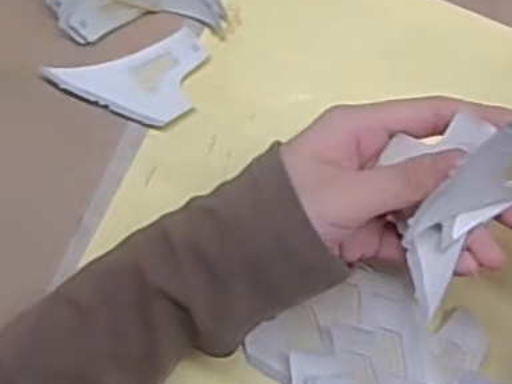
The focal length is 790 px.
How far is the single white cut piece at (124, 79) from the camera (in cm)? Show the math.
Edges: (47, 80), (200, 38)
Actual size ~ 8.4 cm
Size in pixels = sqrt((200 - 47)**2 + (80 - 38)**2) = 159 px
Distance = focal length * actual size / size in pixels = 790 * 8.4 / 159 = 41.7 cm
